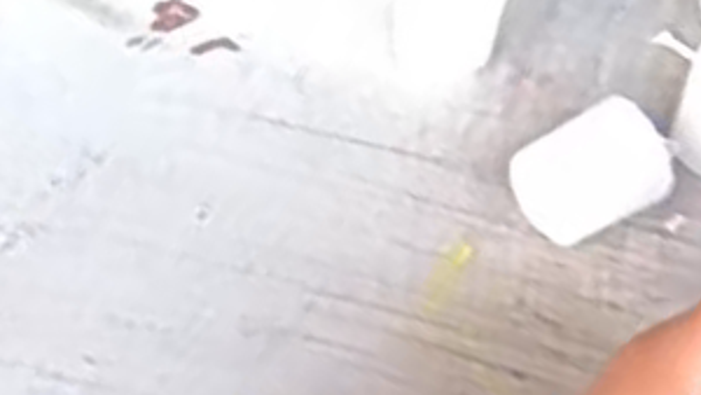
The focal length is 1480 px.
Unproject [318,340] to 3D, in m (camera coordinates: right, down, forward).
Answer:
(-0.010, 0.044, 0.458)

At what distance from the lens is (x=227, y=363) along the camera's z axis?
451 millimetres

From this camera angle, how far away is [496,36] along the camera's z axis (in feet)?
1.79

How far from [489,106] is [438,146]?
0.03 metres

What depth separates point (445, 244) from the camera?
0.49m

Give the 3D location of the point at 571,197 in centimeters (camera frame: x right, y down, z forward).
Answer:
(7.2, 0.0, 48.7)

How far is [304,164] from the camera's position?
0.50m

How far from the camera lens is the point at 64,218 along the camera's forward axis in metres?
0.48

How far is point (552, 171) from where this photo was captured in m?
0.49

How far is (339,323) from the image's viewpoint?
0.46 metres

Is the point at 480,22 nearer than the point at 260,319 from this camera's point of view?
No

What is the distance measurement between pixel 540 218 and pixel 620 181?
0.03 meters

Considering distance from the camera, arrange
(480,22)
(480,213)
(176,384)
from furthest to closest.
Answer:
(480,22) > (480,213) > (176,384)

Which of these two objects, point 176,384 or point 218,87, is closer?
point 176,384

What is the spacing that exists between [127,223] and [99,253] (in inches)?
0.60

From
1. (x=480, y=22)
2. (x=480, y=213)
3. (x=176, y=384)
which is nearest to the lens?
(x=176, y=384)

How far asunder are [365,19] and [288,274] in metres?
0.12

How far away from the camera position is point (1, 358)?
44.6 cm

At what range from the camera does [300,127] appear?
1.686ft

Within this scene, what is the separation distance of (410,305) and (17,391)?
125 mm

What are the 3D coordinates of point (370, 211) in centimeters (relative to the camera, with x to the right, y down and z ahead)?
(0.7, 0.5, 49.2)

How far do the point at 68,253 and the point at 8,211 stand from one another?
2.6cm
